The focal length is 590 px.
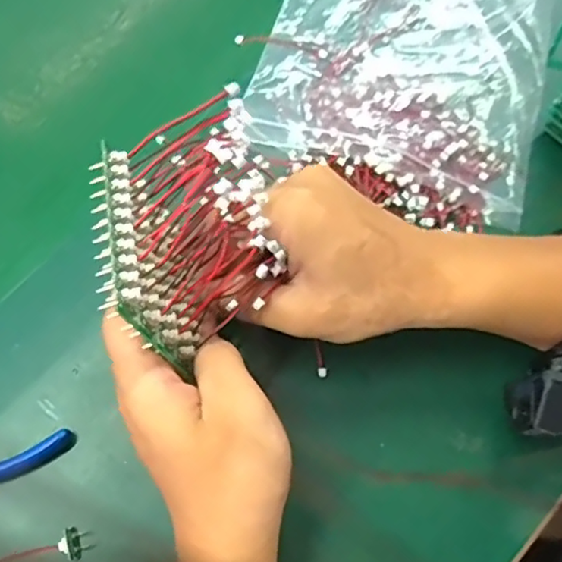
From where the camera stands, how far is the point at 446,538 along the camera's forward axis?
0.29m

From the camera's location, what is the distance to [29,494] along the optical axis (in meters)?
0.29

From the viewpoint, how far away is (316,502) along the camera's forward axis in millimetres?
291

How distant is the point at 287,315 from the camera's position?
0.27 meters

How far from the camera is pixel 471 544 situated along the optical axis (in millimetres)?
285

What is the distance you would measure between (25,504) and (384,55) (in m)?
0.34

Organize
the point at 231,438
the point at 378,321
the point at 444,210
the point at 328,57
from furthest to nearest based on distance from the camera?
the point at 328,57 → the point at 444,210 → the point at 378,321 → the point at 231,438

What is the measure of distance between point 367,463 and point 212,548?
11.2 centimetres

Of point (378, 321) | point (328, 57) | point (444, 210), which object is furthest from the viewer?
point (328, 57)

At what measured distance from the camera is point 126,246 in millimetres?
227

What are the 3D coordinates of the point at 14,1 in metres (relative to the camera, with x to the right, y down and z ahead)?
(-0.283, -0.291, 0.661)

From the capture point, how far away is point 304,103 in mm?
387

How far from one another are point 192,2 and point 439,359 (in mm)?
478

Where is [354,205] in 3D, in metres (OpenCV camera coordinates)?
(0.032, -0.031, 0.270)

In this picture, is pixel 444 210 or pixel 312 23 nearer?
pixel 444 210

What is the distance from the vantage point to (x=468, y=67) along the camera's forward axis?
403 mm

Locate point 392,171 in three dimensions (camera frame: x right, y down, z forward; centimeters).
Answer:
(6.3, -6.0, 35.5)

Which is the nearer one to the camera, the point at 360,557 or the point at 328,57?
the point at 360,557

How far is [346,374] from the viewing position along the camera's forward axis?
31.9 cm

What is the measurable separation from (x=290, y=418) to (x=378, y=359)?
0.06 m

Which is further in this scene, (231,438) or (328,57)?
(328,57)

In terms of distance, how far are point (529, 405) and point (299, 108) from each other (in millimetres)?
222

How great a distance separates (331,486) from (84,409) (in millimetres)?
136
